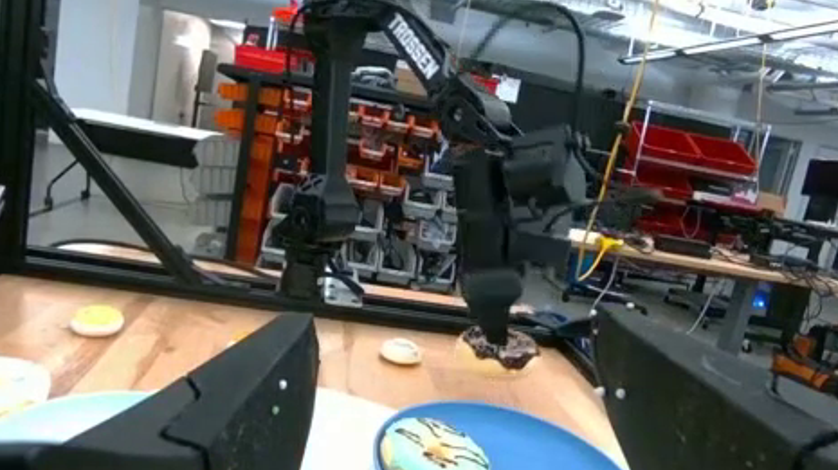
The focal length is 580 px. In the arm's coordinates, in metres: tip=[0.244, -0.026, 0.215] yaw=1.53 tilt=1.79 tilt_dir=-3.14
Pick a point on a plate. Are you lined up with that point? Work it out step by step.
Plate: at (561, 458)
Where the gripper would land if it went straight down: below the picture
Error right in the picture ~ 0.159 m
Error up in the picture ~ 0.339 m
Picture right, in the arm's axes = (cos(yaw), sin(yaw)) = (cos(1.53), sin(1.53)) = (0.041, 0.999)
Picture up, in the arm's axes = (-sin(yaw), cos(yaw)) = (-0.999, 0.041)
Move = error right * picture right + error up * picture up = 0.159 * (0.041, 0.999) + 0.339 * (-0.999, 0.041) = (-0.332, 0.173) m
Target = tip + move = (0.244, -0.026) + (-0.332, 0.173) = (-0.088, 0.147) m
Distance to move = sqrt((-0.332)**2 + 0.173**2) = 0.374 m
Lined up (within 0.02 m)? 0.374 >= 0.02, so no
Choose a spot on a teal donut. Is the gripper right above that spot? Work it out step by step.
Teal donut: at (435, 452)
Where the gripper would land if it went straight down: below the picture
Error right in the picture ~ 0.048 m
Error up in the picture ~ 0.279 m
Picture right, in the arm's axes = (cos(yaw), sin(yaw)) = (cos(1.53), sin(1.53)) = (0.041, 0.999)
Picture up, in the arm's axes = (-sin(yaw), cos(yaw)) = (-0.999, 0.041)
Move = error right * picture right + error up * picture up = 0.048 * (0.041, 0.999) + 0.279 * (-0.999, 0.041) = (-0.277, 0.059) m
Target = tip + move = (0.244, -0.026) + (-0.277, 0.059) = (-0.033, 0.033) m
Distance to move = sqrt((-0.277)**2 + 0.059**2) = 0.283 m
Lined up (within 0.02 m)? 0.283 >= 0.02, so no
